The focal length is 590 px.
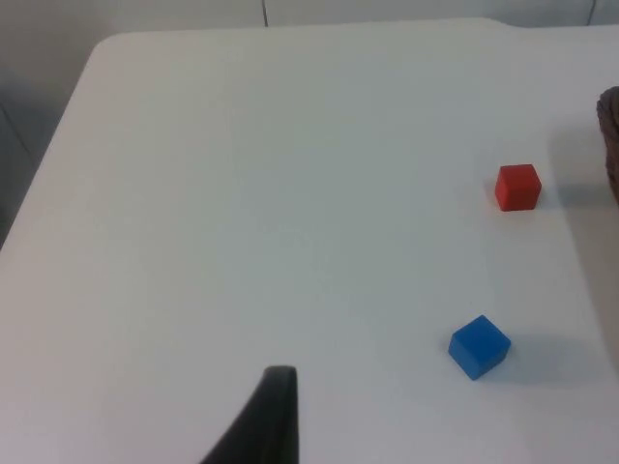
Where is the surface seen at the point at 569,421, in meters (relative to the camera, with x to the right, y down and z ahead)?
(0.172, 0.121, 0.403)

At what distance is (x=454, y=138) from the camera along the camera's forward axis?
1.948 ft

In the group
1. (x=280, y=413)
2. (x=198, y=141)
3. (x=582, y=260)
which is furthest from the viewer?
(x=198, y=141)

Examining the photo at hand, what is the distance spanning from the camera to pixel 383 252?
505 mm

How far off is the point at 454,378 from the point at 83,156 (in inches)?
16.65

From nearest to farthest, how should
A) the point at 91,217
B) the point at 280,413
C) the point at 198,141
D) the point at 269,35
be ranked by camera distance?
the point at 280,413 → the point at 91,217 → the point at 198,141 → the point at 269,35

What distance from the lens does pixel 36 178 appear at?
1.938 feet

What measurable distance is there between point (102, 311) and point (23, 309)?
65mm

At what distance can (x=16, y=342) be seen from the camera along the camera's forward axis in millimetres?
469

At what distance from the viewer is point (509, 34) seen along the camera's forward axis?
0.707m

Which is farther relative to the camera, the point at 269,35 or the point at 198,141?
the point at 269,35

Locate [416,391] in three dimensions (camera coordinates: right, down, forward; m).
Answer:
(0.073, 0.106, 0.424)

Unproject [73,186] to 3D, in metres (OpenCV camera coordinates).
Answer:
(-0.232, -0.055, 0.580)

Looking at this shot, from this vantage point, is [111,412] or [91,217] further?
[91,217]

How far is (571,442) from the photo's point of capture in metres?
0.395

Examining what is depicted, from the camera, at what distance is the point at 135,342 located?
0.462m

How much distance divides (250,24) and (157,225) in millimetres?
334

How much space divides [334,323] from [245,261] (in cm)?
9.9

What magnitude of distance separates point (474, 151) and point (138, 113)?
0.357 meters

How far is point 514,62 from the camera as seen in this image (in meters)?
0.670

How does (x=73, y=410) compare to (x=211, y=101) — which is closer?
(x=73, y=410)

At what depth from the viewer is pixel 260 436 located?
117mm

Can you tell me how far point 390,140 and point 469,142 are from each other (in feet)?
0.255
